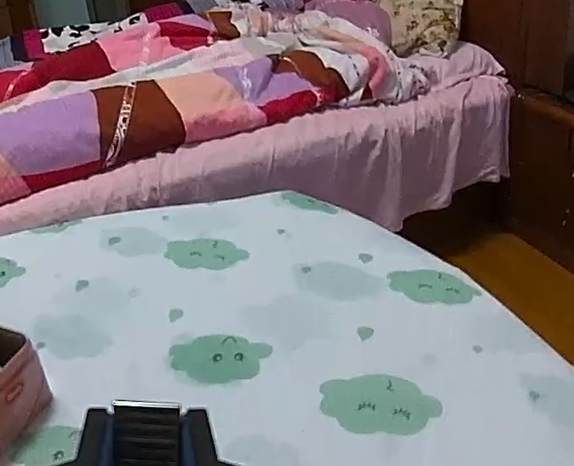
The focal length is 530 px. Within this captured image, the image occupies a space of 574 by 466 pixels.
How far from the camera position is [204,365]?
12.65 inches

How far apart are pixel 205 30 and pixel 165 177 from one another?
704mm

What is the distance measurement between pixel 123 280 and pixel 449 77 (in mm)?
1353

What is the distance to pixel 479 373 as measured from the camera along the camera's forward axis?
0.301 m

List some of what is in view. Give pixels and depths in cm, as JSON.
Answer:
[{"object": "floral pillow", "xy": [420, 4], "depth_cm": 160.9}, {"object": "bench", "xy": [326, 324], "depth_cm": 35.0}, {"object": "bed", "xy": [241, 120], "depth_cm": 113.6}, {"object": "patchwork quilt", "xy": [71, 112], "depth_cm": 97.2}]

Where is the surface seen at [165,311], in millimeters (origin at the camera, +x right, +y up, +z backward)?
(-87, -57, -367)

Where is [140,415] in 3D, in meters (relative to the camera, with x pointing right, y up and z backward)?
(-0.030, -0.039, -0.104)

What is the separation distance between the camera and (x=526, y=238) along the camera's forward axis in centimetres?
156.1

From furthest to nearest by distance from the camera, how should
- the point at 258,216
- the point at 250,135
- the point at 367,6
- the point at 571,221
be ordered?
the point at 367,6, the point at 571,221, the point at 250,135, the point at 258,216

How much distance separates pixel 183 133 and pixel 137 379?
32.32 inches

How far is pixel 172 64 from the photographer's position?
1245 millimetres

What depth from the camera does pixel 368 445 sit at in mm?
265

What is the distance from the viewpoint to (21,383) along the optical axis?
265 millimetres

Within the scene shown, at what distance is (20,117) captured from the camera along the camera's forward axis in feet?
3.070

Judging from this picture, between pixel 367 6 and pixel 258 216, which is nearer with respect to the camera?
pixel 258 216

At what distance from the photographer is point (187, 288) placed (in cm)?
39.0

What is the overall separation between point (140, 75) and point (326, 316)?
978 millimetres

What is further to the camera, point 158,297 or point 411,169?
point 411,169
